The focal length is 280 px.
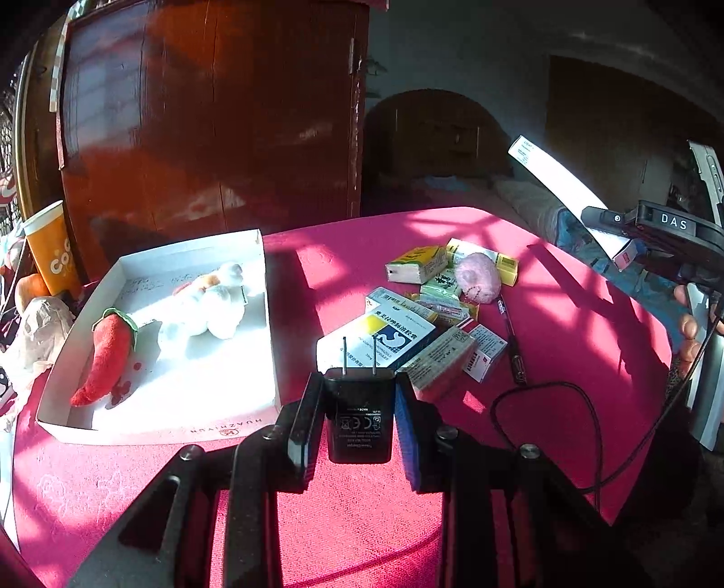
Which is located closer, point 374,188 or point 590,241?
point 590,241

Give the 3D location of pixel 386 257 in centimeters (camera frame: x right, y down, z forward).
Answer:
(4.1, -7.2, 40.9)

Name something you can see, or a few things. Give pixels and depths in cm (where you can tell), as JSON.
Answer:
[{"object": "black cable", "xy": [553, 384]}, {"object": "wooden cabinet", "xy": [213, 127], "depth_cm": 32.1}, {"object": "pink table", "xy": [566, 317], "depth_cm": 30.2}, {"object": "black plug charger", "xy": [360, 416], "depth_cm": 11.0}, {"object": "pink fluffy ball", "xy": [478, 277], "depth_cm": 29.7}, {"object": "black pen", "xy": [512, 339]}]

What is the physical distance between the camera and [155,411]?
18.0 centimetres

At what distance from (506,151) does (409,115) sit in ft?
4.29

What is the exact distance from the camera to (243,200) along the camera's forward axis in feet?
1.36

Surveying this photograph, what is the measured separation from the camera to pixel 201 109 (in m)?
0.29

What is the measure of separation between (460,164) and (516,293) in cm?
215.9

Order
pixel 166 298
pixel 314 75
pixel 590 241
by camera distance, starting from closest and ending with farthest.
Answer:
pixel 166 298, pixel 314 75, pixel 590 241

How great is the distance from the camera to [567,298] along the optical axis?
33.7 centimetres

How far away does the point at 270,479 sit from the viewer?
61 millimetres

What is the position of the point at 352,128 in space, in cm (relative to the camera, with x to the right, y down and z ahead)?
(-1.3, -31.9, 42.7)

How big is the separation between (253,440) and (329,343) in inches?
4.98

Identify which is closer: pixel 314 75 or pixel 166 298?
pixel 166 298

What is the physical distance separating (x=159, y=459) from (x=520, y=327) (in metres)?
0.38

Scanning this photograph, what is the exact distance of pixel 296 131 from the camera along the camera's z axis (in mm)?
389

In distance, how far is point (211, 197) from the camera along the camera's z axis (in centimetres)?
38.5

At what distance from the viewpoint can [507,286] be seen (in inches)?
14.00
